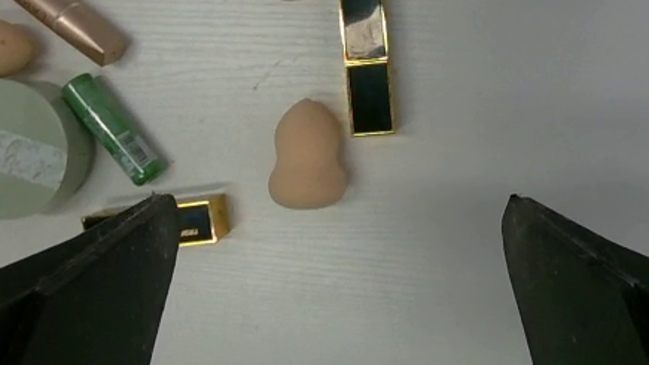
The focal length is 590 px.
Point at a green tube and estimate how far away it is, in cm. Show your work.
Pixel: (93, 102)
Opposite edges: (72, 79), (156, 176)
Size in pixels = √((156 − 72)² + (176 − 79)²) = 128 px
Real size ≈ 6.9 cm
Depth = focal length × real size ÷ size in pixels = 590 × 6.9 ÷ 128 = 31.8 cm
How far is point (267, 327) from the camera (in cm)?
32.8
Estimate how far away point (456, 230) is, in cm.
31.1
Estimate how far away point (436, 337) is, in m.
0.317
